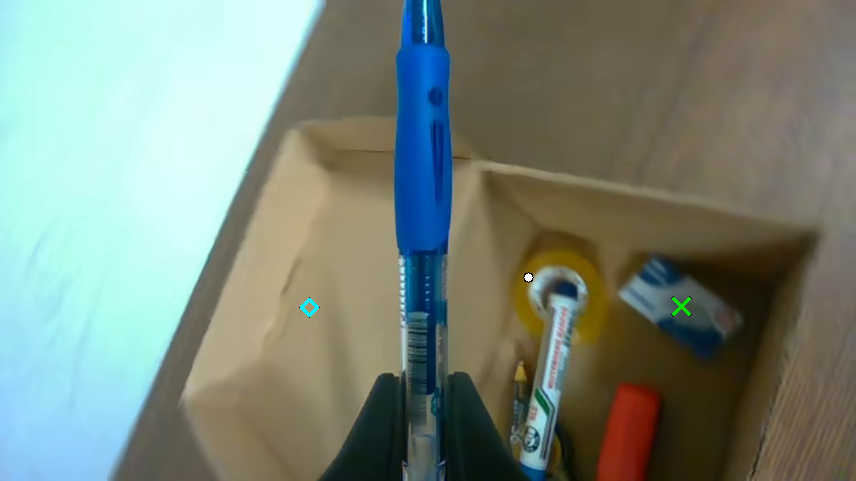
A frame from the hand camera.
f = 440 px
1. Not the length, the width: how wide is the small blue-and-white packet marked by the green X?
Close to 3.0 centimeters.
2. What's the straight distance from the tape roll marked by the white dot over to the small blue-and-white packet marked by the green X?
Somewhere around 8.3 centimeters.
